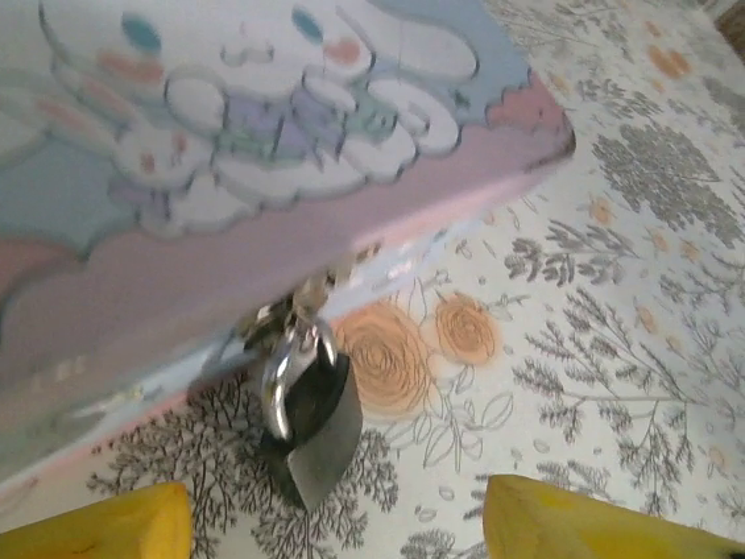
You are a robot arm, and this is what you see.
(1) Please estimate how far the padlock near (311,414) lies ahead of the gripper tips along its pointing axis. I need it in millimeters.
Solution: Approx. 29 millimeters.
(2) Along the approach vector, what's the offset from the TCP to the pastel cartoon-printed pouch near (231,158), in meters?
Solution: 0.014 meters.
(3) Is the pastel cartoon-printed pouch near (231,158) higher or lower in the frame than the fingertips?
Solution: Higher.
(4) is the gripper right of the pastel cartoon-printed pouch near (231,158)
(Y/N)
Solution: Y
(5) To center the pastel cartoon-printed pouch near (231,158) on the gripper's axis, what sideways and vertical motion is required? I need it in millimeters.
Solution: Left by 17 millimeters; up by 59 millimeters.
